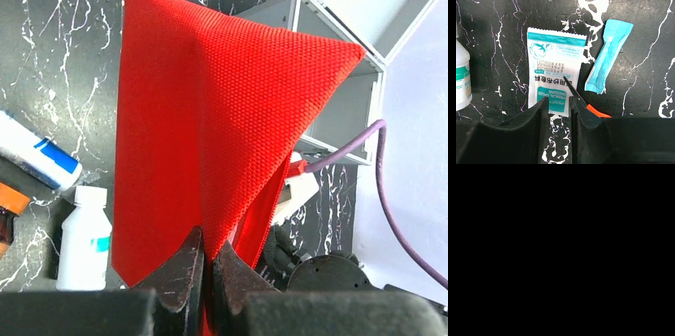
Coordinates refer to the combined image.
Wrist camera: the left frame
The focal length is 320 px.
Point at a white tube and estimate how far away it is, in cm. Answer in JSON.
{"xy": [28, 150], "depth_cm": 26.2}
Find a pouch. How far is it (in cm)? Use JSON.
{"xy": [219, 119], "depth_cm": 10.8}
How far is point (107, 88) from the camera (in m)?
0.332
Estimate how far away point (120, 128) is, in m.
0.169
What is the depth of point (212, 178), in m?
0.111
